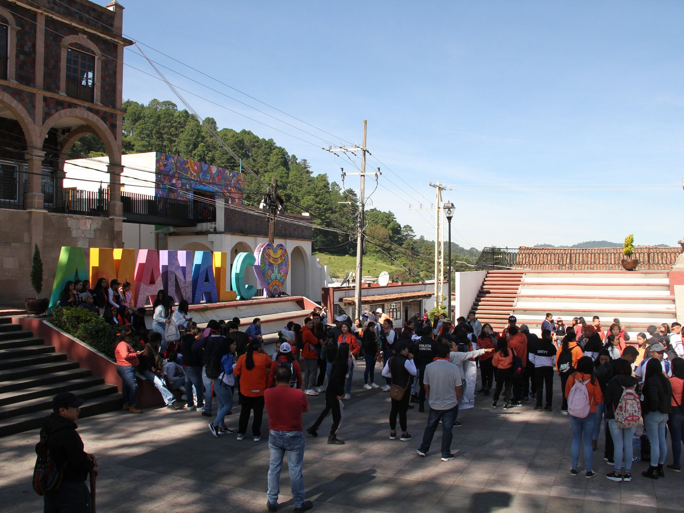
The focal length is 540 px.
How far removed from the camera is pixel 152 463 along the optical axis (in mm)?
7487

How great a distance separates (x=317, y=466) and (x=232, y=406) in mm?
2308

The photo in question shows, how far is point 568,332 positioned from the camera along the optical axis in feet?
32.8

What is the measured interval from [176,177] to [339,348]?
20.7 m

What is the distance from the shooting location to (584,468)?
715 centimetres

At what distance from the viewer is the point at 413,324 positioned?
12.7 meters

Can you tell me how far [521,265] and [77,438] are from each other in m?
29.6

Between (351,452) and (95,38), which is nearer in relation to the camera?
(351,452)

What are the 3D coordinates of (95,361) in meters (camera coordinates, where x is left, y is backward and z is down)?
(5.01, -11.12, 2.14)

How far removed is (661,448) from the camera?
22.4ft

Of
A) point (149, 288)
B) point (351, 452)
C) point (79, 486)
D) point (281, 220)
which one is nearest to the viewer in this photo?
point (79, 486)

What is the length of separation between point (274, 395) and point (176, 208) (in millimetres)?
21340

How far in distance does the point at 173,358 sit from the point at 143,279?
4.85 metres

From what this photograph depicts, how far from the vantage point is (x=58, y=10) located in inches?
672

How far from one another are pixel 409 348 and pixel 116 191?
13.8 meters

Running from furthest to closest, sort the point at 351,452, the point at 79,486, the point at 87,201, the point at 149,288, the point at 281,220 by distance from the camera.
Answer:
1. the point at 281,220
2. the point at 87,201
3. the point at 149,288
4. the point at 351,452
5. the point at 79,486

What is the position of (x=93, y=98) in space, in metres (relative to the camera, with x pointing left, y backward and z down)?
(8.26, -18.14, -5.25)

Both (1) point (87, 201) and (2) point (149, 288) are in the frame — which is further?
(1) point (87, 201)

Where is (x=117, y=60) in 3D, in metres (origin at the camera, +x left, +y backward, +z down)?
(7.71, -18.78, -6.74)

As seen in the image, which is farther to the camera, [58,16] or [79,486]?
[58,16]

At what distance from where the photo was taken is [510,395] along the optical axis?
1090 centimetres

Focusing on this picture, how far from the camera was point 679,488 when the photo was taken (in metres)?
6.45

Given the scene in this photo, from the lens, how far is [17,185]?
17.1 meters
